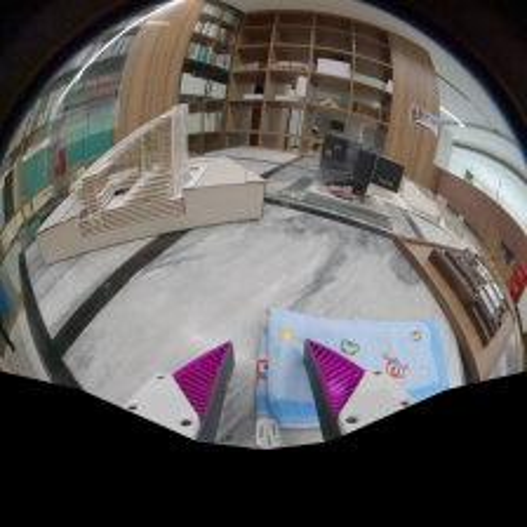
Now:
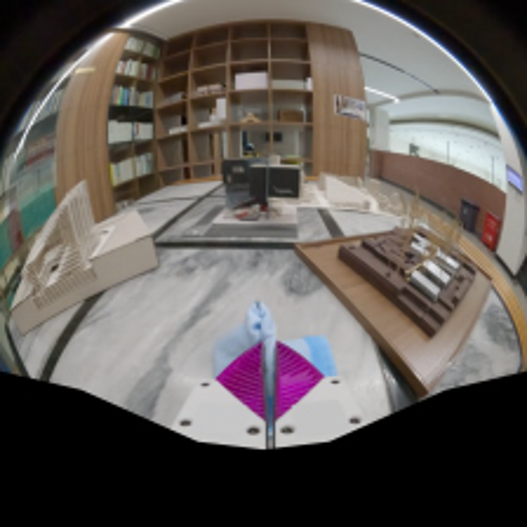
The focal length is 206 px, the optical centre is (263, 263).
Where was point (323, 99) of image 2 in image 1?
[401, 105]
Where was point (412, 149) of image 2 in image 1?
[468, 176]
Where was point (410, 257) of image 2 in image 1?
[476, 277]
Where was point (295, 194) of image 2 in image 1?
[394, 188]
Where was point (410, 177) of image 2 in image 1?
[462, 203]
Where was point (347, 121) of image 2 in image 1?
[420, 131]
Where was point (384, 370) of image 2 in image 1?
[460, 361]
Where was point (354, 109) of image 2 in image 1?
[427, 122]
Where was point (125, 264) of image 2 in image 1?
[226, 206]
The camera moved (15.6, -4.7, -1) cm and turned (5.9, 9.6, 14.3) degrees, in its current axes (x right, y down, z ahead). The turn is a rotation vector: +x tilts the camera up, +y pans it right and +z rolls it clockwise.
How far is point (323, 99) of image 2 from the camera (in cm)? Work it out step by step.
In image 1: (401, 105)
Lens distortion: too large to triangulate
Depth ≈ 187.1 cm
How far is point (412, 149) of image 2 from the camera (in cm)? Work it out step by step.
In image 1: (468, 176)
Lens distortion: too large to triangulate
Depth ≈ 457.6 cm
